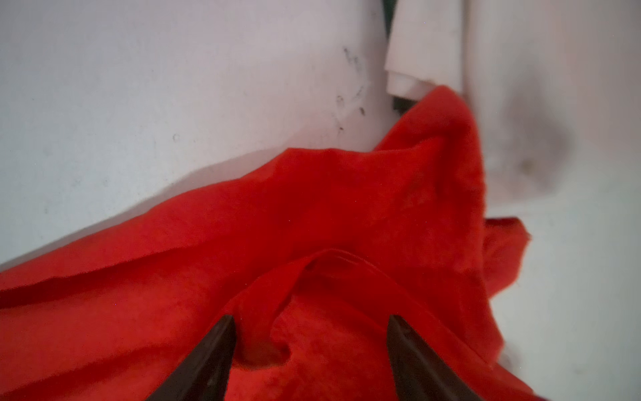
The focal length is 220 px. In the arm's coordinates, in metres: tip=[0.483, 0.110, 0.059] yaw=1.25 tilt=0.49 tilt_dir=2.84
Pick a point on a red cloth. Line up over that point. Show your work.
Red cloth: at (341, 238)
Where the gripper would land: (308, 289)
Error right in the image ≈ 0.017 m
Error up in the image ≈ 0.032 m
Image right, in the arm's axes = (cos(yaw), sin(yaw)) = (cos(1.25), sin(1.25)) = (0.315, 0.949)
Image up, in the arm's axes = (-sin(yaw), cos(yaw)) = (-0.949, 0.315)
Move = error right · image right + error up · image up = 0.017 · (0.315, 0.949) + 0.032 · (-0.949, 0.315) = (-0.025, 0.026) m
Target = tip + move = (0.483, 0.110) + (-0.025, 0.026) = (0.458, 0.136) m
Length of the move = √((-0.025)² + 0.026²) = 0.036 m
Lined up to begin with (within 0.02 m)? 0.036 ≥ 0.02, so no
